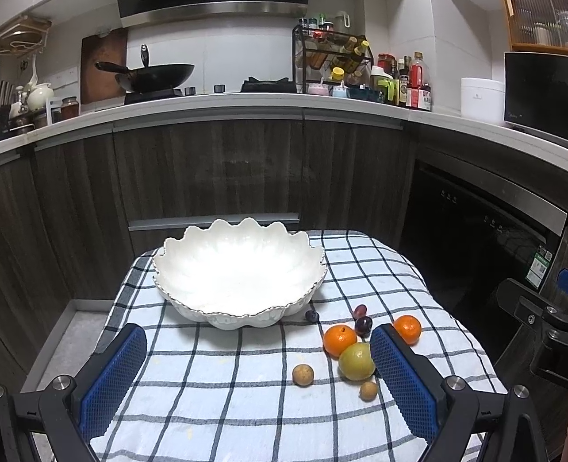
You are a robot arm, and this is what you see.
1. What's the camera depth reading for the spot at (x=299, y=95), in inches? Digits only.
28.2
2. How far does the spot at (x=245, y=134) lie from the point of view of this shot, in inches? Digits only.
30.1
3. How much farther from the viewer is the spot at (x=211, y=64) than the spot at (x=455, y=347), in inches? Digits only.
30.5
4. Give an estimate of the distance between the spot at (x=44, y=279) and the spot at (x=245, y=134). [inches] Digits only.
35.7
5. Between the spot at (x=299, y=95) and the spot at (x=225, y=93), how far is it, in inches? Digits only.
8.2
